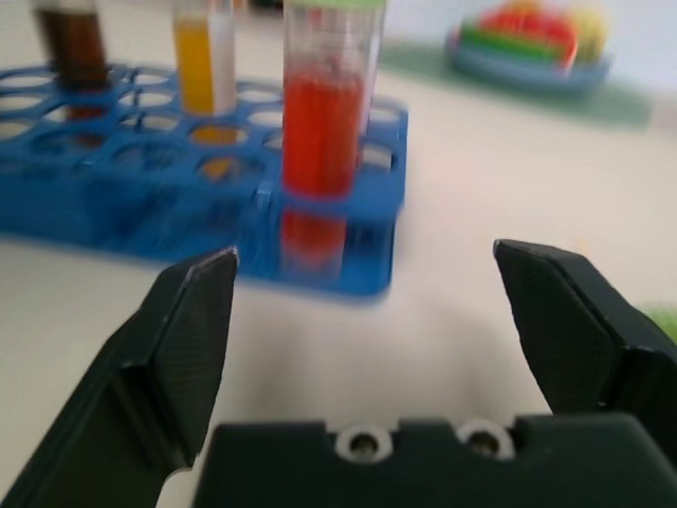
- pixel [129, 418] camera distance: 6.1 cm
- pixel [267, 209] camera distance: 16.1 cm
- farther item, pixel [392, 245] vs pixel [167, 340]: pixel [392, 245]
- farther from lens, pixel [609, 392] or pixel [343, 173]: pixel [343, 173]
